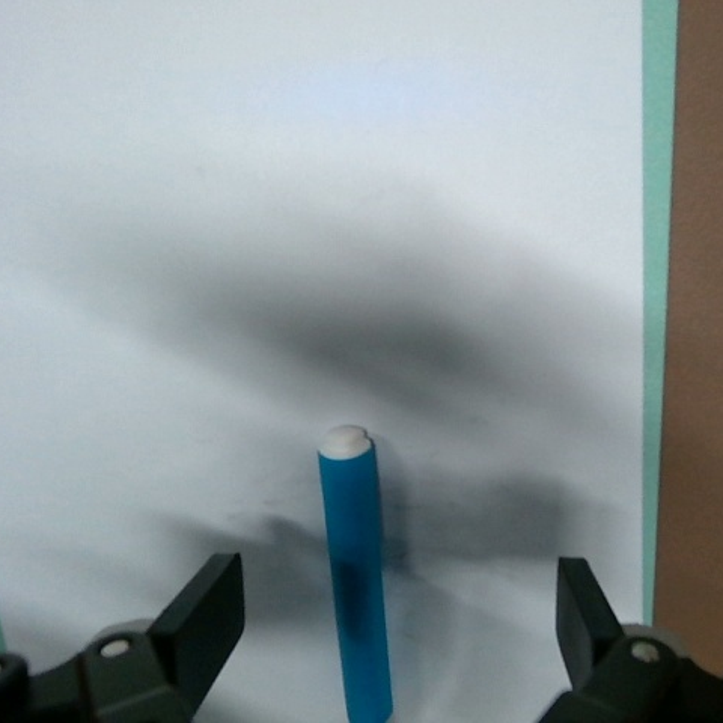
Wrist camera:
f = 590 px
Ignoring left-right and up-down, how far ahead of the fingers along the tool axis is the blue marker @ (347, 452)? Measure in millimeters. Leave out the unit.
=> 10
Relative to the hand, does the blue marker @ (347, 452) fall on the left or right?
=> left
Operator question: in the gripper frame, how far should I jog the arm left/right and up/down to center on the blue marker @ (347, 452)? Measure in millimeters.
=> 17 to the left and 33 up
